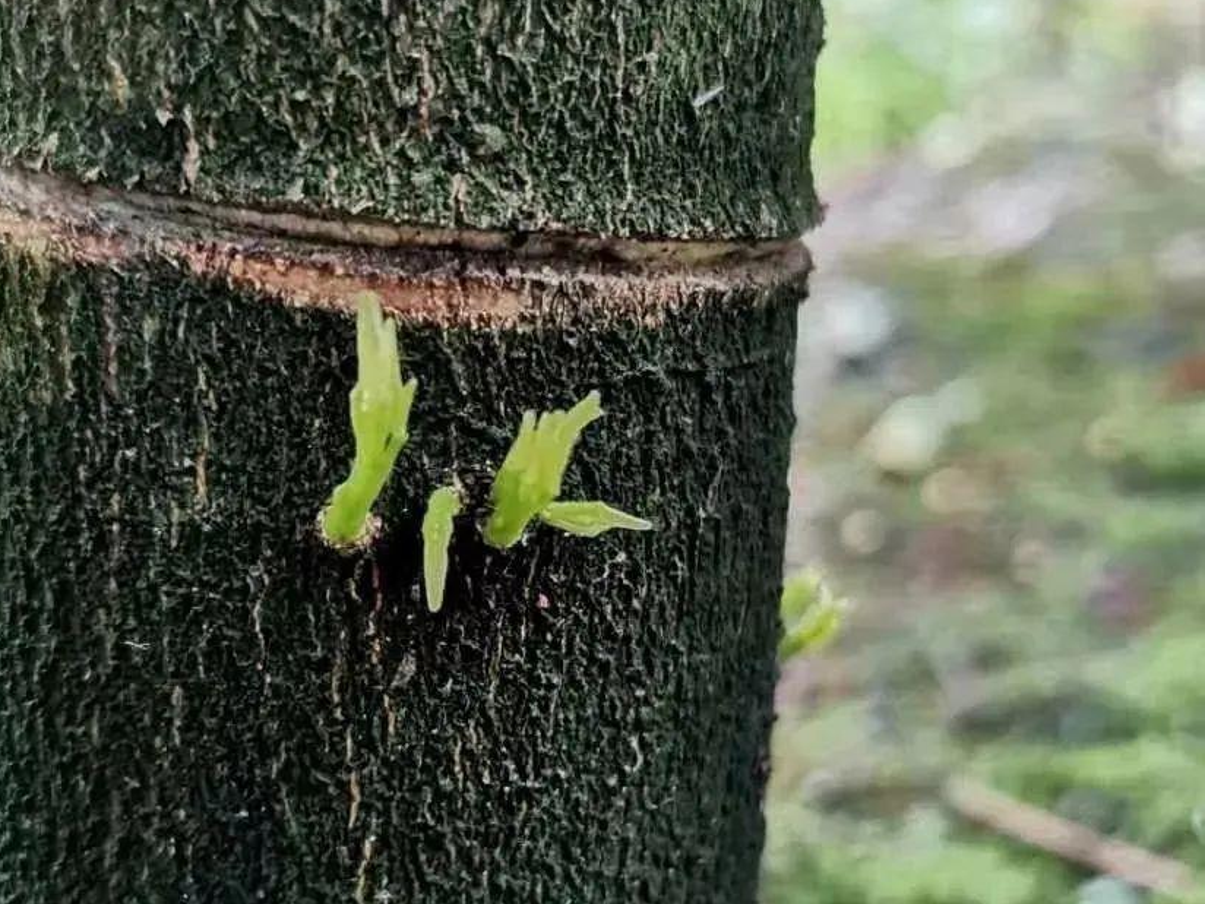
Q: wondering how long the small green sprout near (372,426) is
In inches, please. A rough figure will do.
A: It's about 1 inch long.
